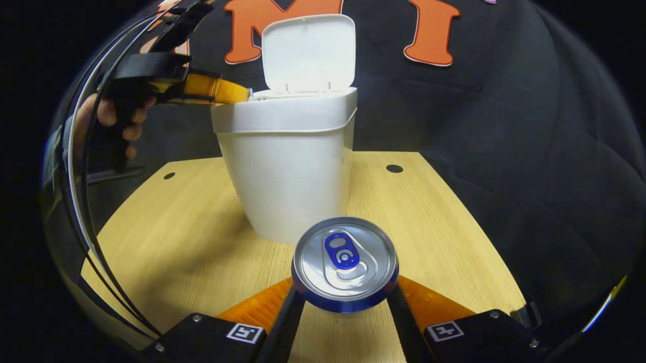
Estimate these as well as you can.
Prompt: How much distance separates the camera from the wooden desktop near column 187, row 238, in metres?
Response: 0.376 m

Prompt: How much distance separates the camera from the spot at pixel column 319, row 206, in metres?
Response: 0.286 m

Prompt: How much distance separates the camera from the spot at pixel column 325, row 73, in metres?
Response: 0.335 m

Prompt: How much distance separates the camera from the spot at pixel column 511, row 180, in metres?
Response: 0.471 m

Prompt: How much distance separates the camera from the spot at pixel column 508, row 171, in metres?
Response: 0.470 m

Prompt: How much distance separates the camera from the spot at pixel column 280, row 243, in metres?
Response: 0.367 m

